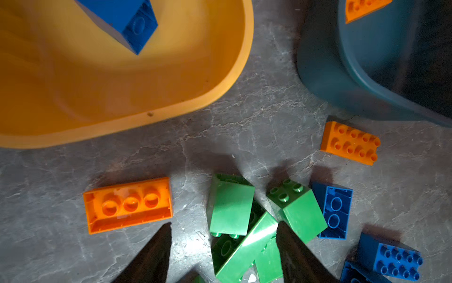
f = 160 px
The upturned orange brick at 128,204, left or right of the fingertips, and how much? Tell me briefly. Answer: About 79 mm to the left.
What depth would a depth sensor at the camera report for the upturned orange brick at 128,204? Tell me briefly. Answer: It's about 134 mm away.
